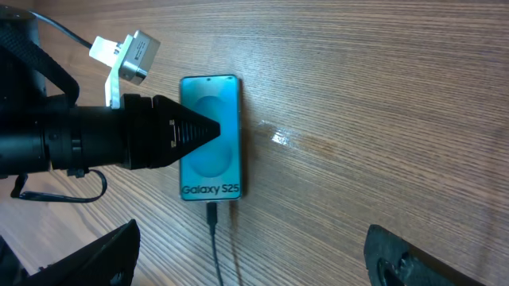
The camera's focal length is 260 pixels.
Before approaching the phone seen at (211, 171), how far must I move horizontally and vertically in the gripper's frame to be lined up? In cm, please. Shift 4.5 cm to the left and 7.4 cm down.
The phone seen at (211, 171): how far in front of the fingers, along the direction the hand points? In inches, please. 6.7 in forward.
